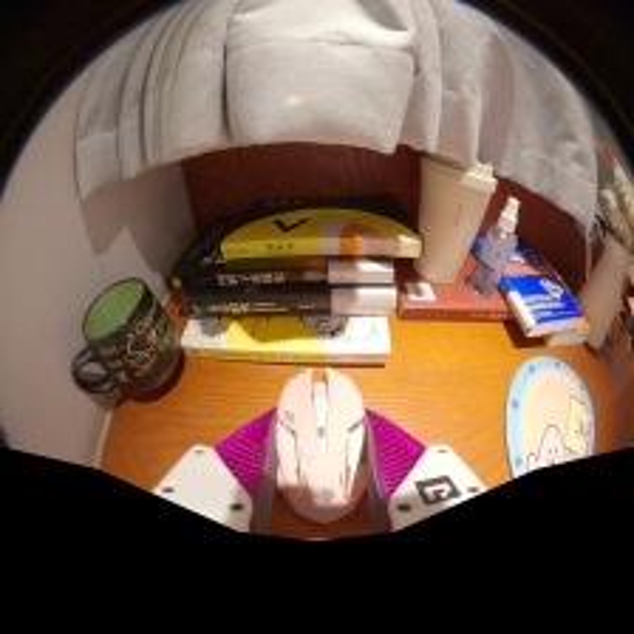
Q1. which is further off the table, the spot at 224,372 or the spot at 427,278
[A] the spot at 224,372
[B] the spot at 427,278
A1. B

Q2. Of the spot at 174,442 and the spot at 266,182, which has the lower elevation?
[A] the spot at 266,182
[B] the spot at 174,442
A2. B

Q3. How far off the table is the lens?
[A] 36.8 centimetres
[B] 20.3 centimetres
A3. B

